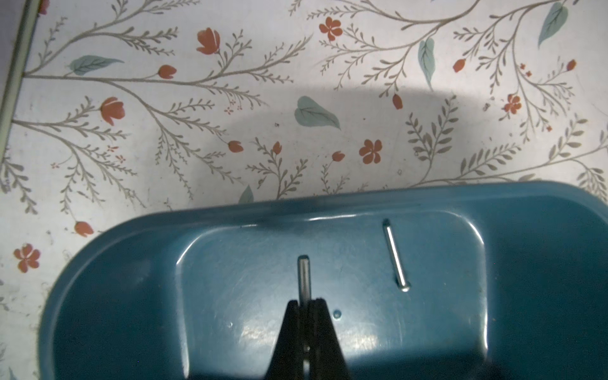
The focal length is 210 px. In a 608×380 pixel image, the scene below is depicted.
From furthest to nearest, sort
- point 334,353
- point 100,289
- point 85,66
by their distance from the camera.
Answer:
point 85,66, point 100,289, point 334,353

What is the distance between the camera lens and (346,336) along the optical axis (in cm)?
14.7

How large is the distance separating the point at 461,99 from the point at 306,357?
0.17 m

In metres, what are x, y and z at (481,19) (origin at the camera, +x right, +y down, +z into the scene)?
(0.122, -0.109, 0.145)

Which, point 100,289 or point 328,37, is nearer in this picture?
point 100,289

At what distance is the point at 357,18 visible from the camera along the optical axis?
141 millimetres

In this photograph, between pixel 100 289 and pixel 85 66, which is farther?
pixel 85 66

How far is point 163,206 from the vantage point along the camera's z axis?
139mm

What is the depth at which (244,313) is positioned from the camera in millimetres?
144

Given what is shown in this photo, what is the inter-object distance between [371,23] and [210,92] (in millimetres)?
115

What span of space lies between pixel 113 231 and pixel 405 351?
0.600 feet

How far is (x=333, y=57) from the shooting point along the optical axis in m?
0.14

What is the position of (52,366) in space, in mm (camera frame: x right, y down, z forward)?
(-90, 60, 77)

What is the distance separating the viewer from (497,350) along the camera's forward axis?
14.6cm

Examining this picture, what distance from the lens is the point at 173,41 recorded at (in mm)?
135

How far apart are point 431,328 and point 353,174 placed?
0.12m

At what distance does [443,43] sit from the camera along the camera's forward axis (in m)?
0.14
